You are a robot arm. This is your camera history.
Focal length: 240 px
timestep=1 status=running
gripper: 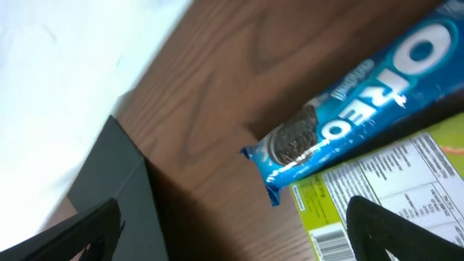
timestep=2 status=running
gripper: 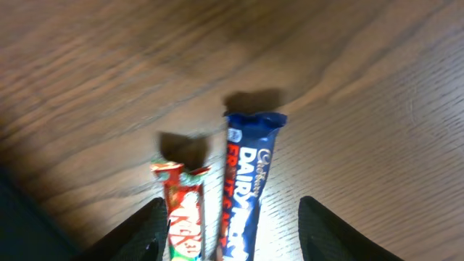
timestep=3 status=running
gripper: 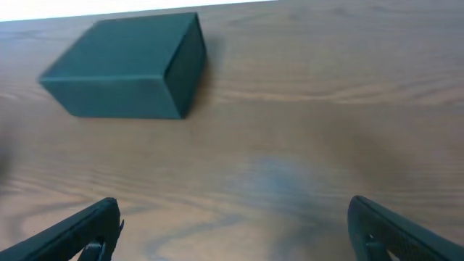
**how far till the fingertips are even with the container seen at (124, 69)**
approximately 24.3 centimeters

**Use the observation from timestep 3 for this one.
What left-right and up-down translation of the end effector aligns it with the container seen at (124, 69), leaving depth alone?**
14.2 centimeters left and 1.5 centimeters up

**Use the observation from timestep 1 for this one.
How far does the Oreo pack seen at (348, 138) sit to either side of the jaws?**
7.8 centimeters right

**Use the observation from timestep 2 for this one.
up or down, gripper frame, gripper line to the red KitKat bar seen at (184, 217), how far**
4.8 centimeters down

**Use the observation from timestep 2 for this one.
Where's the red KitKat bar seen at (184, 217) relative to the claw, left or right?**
left

